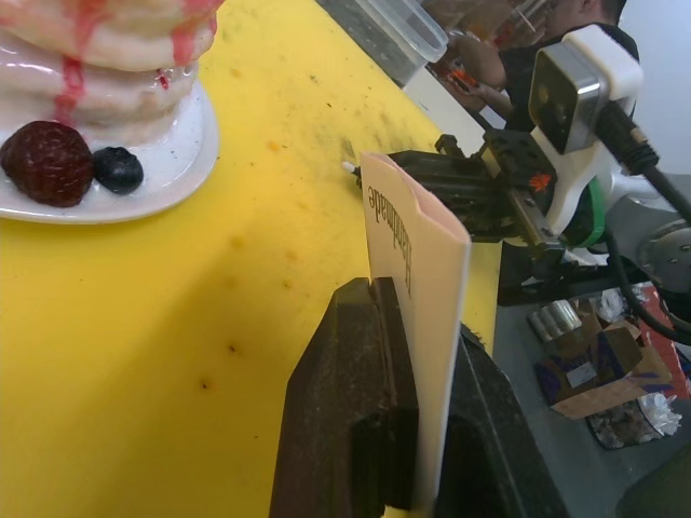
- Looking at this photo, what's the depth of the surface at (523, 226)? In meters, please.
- 0.213 meters
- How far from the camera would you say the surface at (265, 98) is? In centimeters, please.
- 22.5 centimeters
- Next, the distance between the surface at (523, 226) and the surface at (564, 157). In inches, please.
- 1.8 inches
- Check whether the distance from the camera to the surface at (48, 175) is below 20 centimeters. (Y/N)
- Y
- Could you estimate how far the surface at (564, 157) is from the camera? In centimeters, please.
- 22.1 centimeters
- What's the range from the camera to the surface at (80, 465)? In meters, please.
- 0.090 meters
